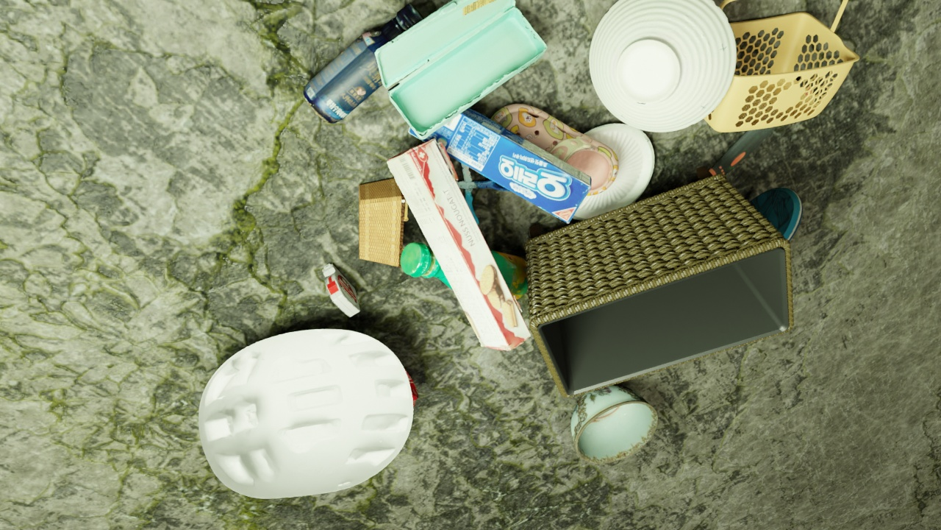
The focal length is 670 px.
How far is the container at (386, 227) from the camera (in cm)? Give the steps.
Edges: (390, 177), (390, 265)
Physical size ≈ 11.6 cm
Apparent size = 265 − 177 = 88 px
Distance = focal length × physical size / apparent size = 670 × 11.6 / 88 = 88.3 cm
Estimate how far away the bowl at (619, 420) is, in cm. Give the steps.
Edges: (570, 424), (657, 424)
Physical size ≈ 16.0 cm
Apparent size = 657 − 570 = 87 px
Distance = focal length × physical size / apparent size = 670 × 16.0 / 87 = 123.2 cm
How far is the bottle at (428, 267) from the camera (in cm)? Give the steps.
Edges: (400, 257), (527, 279)
Physical size ≈ 17.9 cm
Apparent size = √((527 − 400)² + (279 − 257)²) = 129 px
Distance = focal length × physical size / apparent size = 670 × 17.9 / 129 = 93.0 cm
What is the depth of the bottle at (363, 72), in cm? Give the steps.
Edges: (314, 110), (421, 15)
Physical size ≈ 16.2 cm
Apparent size = √((421 − 314)² + (110 − 15)²) = 143 px
Distance = focal length × physical size / apparent size = 670 × 16.2 / 143 = 75.9 cm
